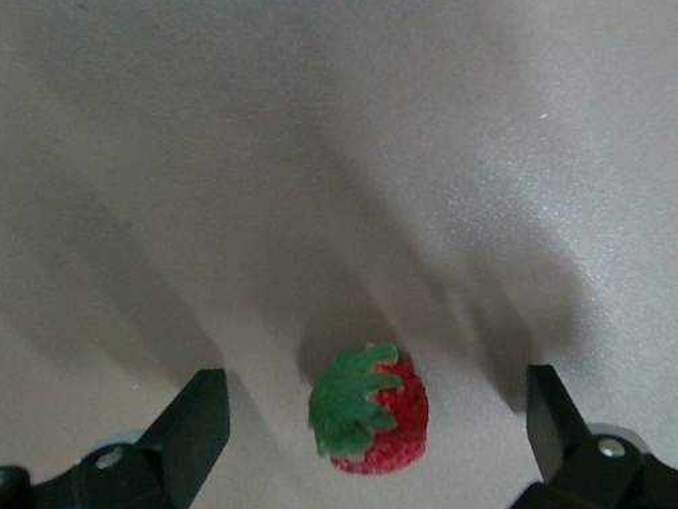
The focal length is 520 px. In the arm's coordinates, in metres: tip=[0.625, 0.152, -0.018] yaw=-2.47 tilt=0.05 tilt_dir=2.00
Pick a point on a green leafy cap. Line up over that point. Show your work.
Green leafy cap: pixel (371, 411)
Going straight down, the gripper lands at: (378, 390)
Gap right in the image ≈ 0.001 m
Gap up in the image ≈ 0.016 m, ignoring height (the point only appears below the landing spot because of the viewpoint)
Image right, in the arm's axes = (cos(yaw), sin(yaw)) = (cos(-2.47), sin(-2.47)) = (-0.783, -0.622)
Image up, in the arm's axes = (-sin(yaw), cos(yaw)) = (0.622, -0.783)
Move = gap right × image right + gap up × image up = 0.001 × (-0.783, -0.622) + 0.016 × (0.622, -0.783) = (0.009, -0.013) m
Target = tip + move = (0.625, 0.152) + (0.009, -0.013) = (0.634, 0.139) m
Distance to move = √(0.009² + (-0.013)²) = 0.016 m
Already lined up (within 0.02 m)? 0.016 < 0.02, so yes
